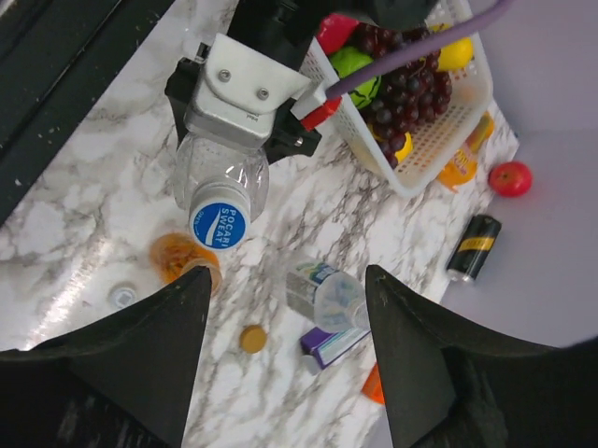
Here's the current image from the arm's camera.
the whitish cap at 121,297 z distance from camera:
42.5 centimetres
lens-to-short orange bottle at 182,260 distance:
37.8 centimetres
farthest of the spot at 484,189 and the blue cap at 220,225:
the spot at 484,189
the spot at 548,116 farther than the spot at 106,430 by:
70.0 centimetres
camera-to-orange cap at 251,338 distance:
52.8 centimetres
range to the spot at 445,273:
77.2 centimetres
